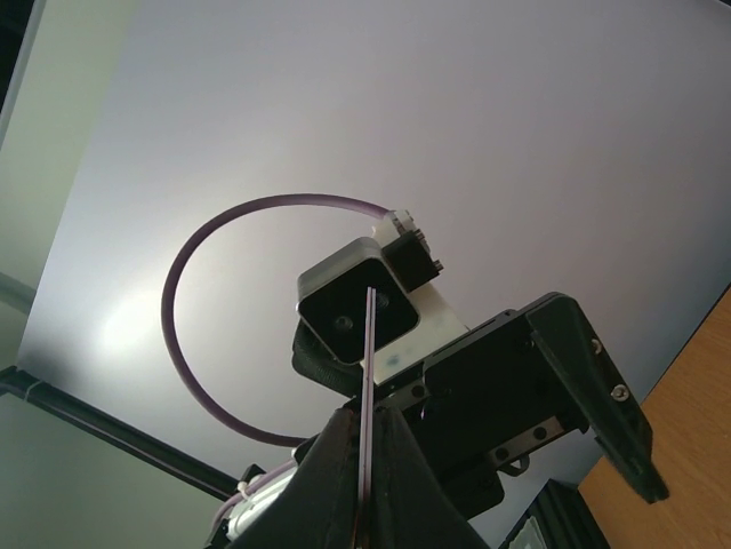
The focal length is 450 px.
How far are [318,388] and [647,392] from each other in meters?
0.524

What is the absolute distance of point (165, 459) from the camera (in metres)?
0.782

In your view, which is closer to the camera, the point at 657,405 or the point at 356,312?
the point at 356,312

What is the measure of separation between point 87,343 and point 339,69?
625 millimetres

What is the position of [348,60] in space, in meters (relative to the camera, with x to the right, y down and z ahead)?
(-0.023, -0.303, 0.636)

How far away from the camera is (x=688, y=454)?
515 millimetres

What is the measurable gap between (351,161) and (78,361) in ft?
1.952

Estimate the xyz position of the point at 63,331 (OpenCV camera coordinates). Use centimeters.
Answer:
(-52.6, 10.2, 77.1)

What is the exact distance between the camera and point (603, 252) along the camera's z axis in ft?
2.168

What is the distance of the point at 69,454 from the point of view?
806mm

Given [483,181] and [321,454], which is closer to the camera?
[321,454]

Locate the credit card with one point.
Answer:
[366,378]

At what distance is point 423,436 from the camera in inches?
7.91

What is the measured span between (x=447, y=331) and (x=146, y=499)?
842 millimetres

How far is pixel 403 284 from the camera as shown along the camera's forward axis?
194mm

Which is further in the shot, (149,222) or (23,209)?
(23,209)

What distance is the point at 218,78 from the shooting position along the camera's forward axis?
65.6 centimetres

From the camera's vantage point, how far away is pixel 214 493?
2.555 feet
